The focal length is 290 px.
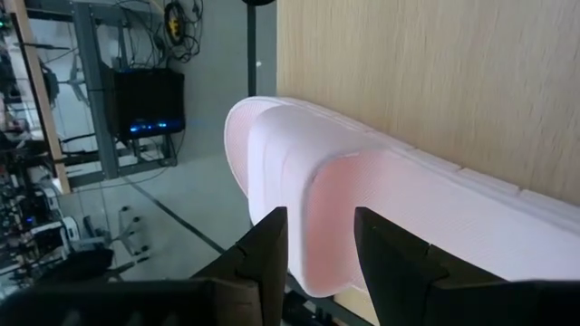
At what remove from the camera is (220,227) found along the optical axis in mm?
2329

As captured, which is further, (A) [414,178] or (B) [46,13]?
(B) [46,13]

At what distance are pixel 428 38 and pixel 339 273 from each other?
13.4 centimetres

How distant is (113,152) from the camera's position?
2.20 metres

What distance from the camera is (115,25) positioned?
6.909ft

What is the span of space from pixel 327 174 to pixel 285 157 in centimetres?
2.4

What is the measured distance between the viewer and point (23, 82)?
1.85 metres

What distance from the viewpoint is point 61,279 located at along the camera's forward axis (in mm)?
2975

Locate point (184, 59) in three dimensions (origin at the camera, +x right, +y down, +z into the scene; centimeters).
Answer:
(-78.6, -77.6, 212.1)

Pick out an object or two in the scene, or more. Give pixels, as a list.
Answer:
- pink slide [381, 208]

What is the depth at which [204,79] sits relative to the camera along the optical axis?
2.02 m

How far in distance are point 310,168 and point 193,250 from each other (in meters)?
2.81

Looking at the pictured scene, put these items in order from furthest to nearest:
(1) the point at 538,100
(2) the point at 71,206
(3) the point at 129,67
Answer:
(2) the point at 71,206 > (3) the point at 129,67 > (1) the point at 538,100

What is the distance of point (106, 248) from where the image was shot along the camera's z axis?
10.881 ft

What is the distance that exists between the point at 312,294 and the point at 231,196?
202.2 cm

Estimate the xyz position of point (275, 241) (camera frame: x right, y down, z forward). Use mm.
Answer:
(-5, 20, 77)

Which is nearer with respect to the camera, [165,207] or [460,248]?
[460,248]

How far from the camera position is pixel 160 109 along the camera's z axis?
216.1 centimetres
